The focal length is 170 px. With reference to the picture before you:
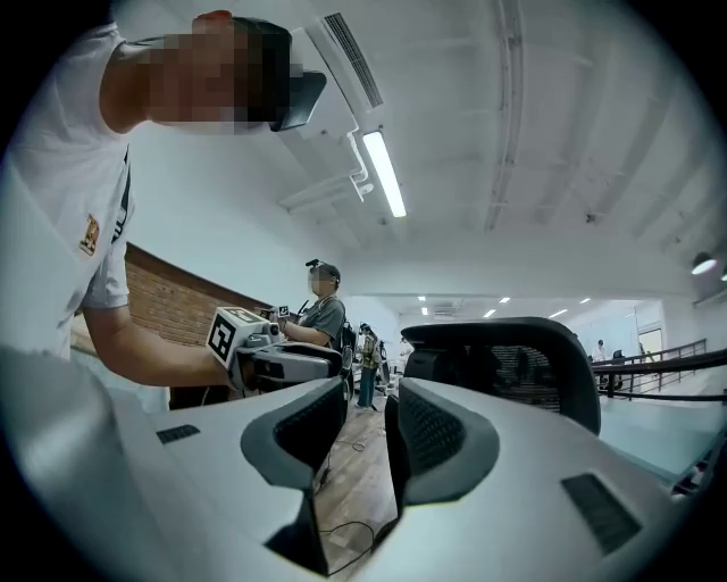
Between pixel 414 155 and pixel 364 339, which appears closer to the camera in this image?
pixel 414 155

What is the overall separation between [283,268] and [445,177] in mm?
3239

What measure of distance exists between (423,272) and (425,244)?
25.93 inches

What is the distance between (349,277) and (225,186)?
3196mm

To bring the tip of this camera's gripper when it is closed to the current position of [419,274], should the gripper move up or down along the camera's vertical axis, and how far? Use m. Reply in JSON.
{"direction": "up", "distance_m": 0.435}

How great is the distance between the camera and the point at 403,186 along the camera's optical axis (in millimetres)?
2812

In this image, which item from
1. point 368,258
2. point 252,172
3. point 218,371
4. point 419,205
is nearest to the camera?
point 218,371

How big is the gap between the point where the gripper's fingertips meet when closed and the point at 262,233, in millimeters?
2985

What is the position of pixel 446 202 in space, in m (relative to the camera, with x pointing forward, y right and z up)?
(2.956, 1.597, 1.727)

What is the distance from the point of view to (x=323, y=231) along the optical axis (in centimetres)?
364.8

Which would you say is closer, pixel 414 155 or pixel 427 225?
pixel 414 155

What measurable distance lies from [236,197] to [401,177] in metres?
2.652

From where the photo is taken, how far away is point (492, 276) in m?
3.223

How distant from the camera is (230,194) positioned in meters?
1.866

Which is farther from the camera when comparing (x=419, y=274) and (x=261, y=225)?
(x=419, y=274)

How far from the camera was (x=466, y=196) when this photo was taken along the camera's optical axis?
2700mm

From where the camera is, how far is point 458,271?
3.497 metres

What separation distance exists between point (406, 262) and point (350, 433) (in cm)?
355.5

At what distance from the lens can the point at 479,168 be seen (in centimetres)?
214.3

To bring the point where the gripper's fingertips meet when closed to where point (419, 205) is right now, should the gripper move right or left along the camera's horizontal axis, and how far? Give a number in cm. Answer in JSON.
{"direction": "right", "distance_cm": 109.7}

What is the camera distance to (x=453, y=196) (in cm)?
277.6

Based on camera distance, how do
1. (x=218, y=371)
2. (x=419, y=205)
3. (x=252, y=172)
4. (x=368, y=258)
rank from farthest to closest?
(x=368, y=258) → (x=419, y=205) → (x=252, y=172) → (x=218, y=371)

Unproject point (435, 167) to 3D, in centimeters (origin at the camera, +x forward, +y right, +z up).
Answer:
(235.6, 116.0, 203.7)

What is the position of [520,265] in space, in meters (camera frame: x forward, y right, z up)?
(3.004, 3.430, 0.571)

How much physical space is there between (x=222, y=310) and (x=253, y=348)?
0.260ft

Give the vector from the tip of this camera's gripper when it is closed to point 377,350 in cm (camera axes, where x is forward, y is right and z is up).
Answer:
(367.8, 29.3, -129.9)

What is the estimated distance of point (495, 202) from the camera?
2.465 m
